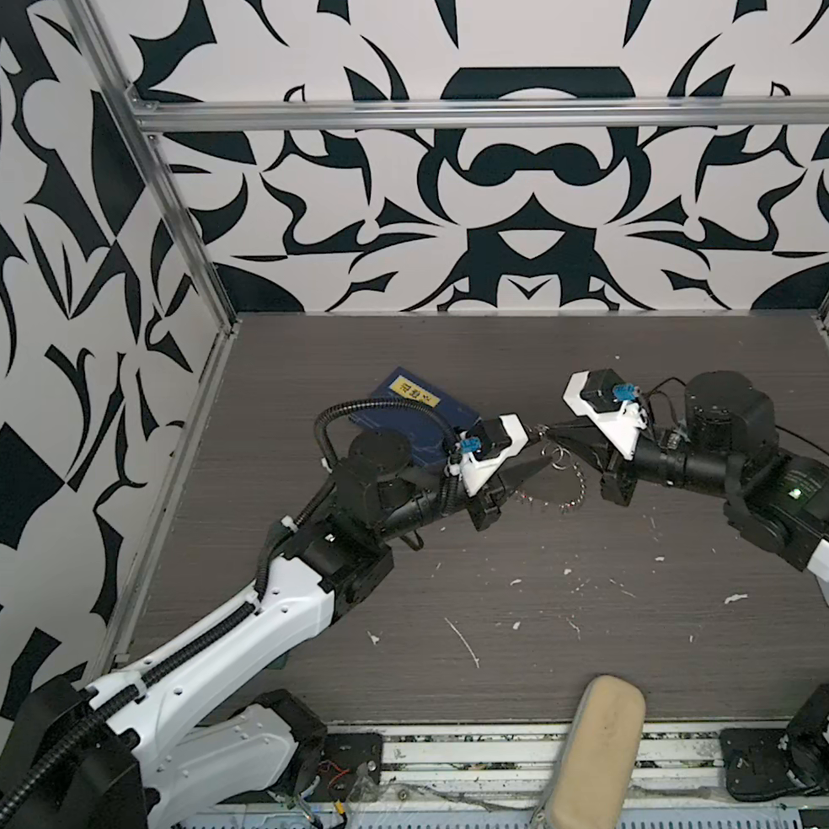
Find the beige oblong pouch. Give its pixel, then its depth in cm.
(609, 715), 75.3 cm
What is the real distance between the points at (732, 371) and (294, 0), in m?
0.737
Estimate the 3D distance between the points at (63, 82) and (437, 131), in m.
0.492
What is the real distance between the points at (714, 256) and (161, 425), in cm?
101.2
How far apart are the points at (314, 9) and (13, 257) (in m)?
0.484
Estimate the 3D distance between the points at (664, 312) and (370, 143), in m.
0.627
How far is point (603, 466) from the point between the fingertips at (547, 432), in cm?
7.4
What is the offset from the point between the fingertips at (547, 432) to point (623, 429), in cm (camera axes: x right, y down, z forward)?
6.9, -0.9, -6.8
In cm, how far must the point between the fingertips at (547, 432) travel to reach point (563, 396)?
10.6
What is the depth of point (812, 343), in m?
1.221
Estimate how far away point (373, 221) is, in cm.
111.8
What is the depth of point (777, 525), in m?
0.515
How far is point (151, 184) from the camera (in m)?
1.017
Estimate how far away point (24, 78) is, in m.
0.753
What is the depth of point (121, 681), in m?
0.435
